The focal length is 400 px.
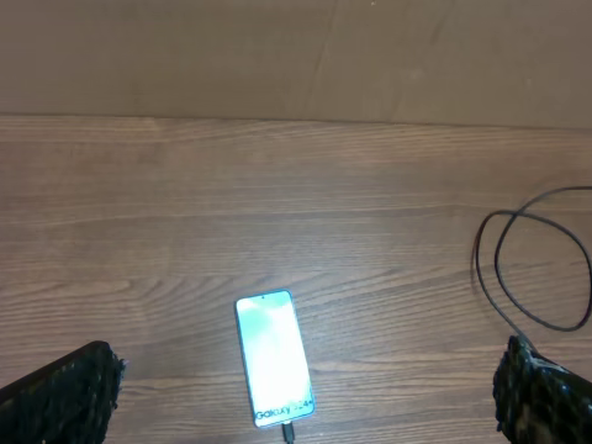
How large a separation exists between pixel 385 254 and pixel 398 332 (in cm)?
11.3

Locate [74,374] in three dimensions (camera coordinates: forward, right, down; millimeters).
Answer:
(81, -44, 30)

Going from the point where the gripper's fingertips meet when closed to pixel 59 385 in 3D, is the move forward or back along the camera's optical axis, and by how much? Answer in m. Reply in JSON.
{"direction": "back", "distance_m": 0.019}

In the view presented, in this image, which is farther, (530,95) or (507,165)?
(507,165)

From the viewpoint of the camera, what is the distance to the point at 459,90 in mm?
624

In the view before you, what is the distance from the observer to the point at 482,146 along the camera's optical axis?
2.278 feet

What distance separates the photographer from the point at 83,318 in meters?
0.506

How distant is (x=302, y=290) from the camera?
55.5cm

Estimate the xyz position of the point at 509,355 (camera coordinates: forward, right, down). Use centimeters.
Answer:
(9.3, 5.1, 3.2)

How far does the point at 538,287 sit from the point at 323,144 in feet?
1.333

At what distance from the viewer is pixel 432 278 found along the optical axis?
588 mm

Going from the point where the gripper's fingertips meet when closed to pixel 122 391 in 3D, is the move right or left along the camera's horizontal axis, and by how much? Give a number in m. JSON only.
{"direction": "left", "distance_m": 0.209}

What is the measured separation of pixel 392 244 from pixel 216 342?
287mm

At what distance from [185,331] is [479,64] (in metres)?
0.554

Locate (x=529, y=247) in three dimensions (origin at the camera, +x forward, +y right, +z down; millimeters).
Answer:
(630, 379, 41)

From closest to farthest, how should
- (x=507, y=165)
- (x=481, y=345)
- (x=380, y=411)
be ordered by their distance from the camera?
(x=380, y=411), (x=481, y=345), (x=507, y=165)

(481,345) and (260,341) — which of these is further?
(481,345)

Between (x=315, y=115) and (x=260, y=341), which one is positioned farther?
(x=315, y=115)

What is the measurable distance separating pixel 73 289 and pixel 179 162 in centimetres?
22.3

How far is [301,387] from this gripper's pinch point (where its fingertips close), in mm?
441

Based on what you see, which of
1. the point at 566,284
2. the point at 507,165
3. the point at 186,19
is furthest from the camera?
the point at 507,165

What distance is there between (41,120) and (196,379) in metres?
0.437

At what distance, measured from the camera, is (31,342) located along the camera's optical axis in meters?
0.489

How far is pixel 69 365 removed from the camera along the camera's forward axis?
0.262 feet

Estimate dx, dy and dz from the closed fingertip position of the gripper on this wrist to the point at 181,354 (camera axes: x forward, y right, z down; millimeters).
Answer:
(409, -145, 131)

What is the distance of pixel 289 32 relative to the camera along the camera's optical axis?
0.503 meters

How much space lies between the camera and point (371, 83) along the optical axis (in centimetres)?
59.6
